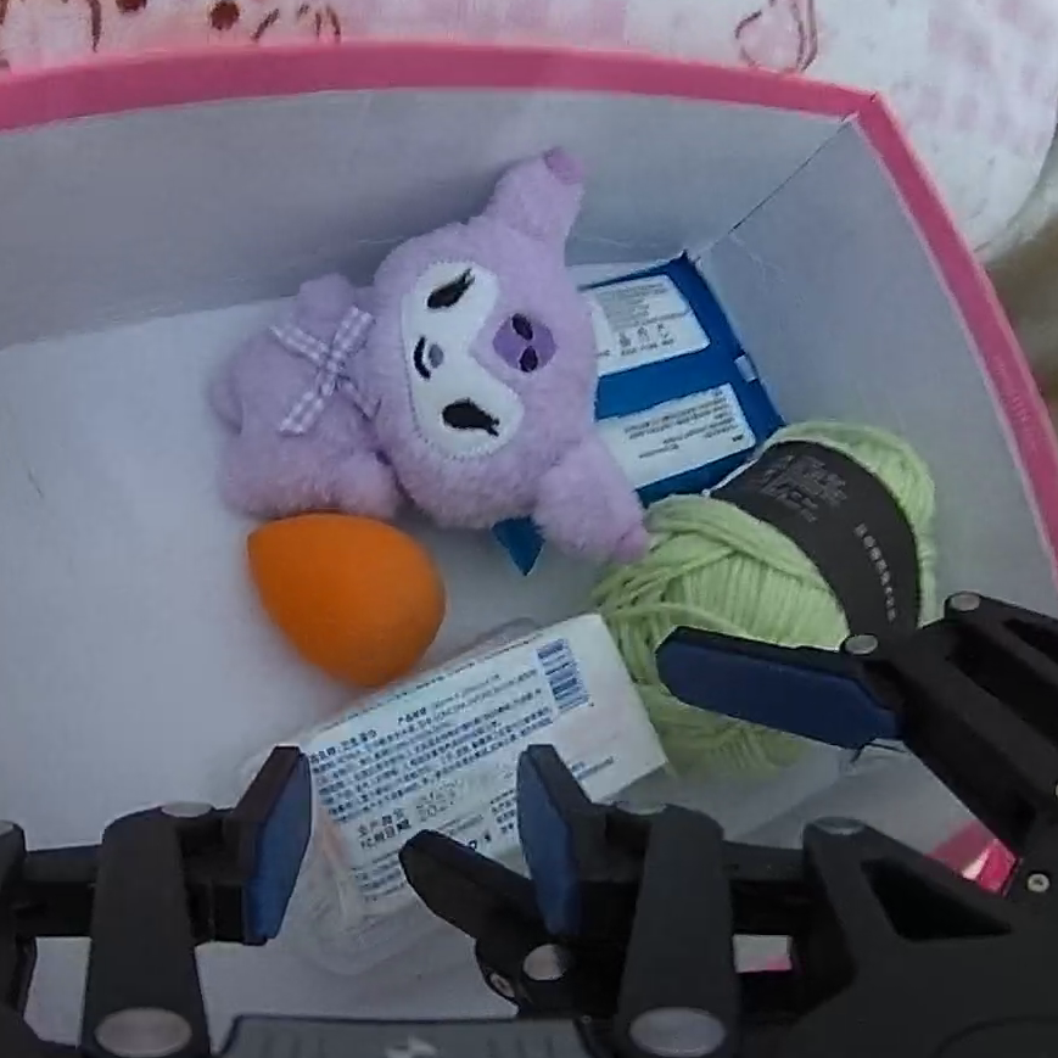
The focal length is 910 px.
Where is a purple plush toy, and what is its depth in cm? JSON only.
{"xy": [455, 367], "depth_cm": 20.3}
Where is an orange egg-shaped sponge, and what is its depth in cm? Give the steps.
Pixel: (350, 597)
Edges: (288, 645), (402, 531)
Apparent size = sqrt((402 - 288)^2 + (645 - 531)^2) = 161 px
Real size ≈ 3.9 cm
Depth = focal length * real size / apparent size = 910 * 3.9 / 161 = 22.0 cm
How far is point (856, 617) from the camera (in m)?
0.209
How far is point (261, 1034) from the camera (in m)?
0.061
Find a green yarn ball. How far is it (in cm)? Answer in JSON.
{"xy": [761, 585], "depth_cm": 20.1}
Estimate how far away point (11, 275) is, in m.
0.200
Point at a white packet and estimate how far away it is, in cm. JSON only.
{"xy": [472, 744], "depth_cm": 18.2}
